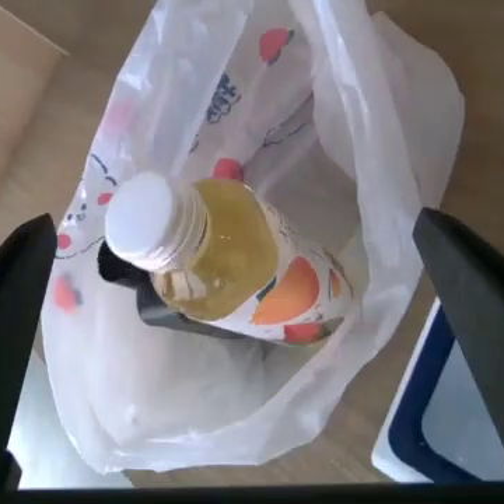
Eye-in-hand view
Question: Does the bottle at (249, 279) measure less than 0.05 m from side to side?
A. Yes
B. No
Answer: B

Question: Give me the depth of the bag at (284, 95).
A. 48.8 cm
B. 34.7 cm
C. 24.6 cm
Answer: B

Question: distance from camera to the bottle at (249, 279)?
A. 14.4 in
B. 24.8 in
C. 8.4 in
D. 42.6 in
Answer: C

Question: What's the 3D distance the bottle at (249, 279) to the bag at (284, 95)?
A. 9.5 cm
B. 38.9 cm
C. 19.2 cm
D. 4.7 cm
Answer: C

